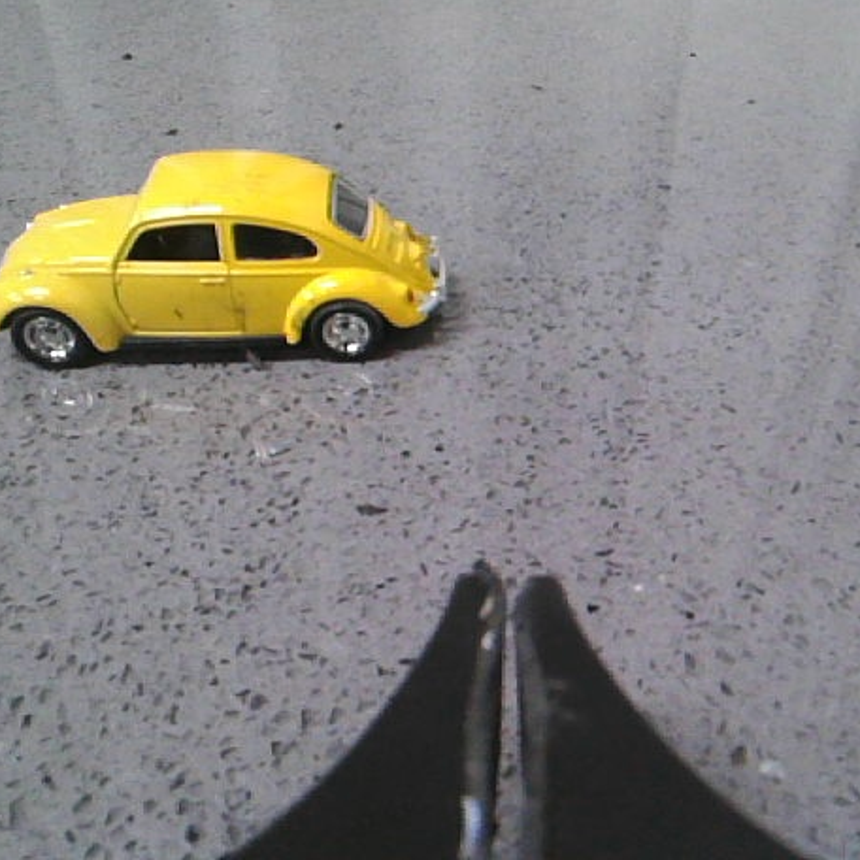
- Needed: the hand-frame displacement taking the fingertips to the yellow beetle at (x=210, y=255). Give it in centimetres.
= left: 6.8, up: 2.4, forward: 11.4
